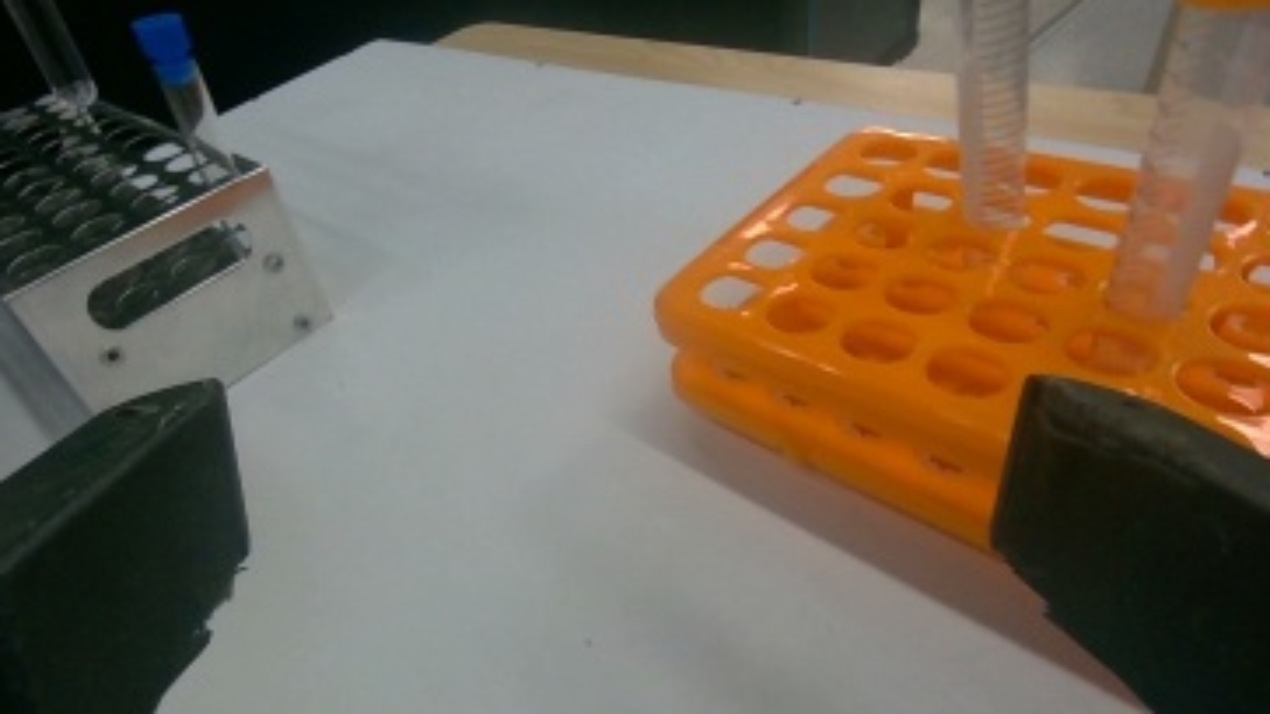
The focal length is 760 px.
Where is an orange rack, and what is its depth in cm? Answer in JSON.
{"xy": [865, 320], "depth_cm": 19.9}
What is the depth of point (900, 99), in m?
0.431
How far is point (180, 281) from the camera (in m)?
0.291
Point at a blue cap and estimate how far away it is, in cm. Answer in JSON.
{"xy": [162, 40], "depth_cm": 26.2}
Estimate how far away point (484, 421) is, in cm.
27.2
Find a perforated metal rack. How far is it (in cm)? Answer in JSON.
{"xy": [134, 246], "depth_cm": 27.0}
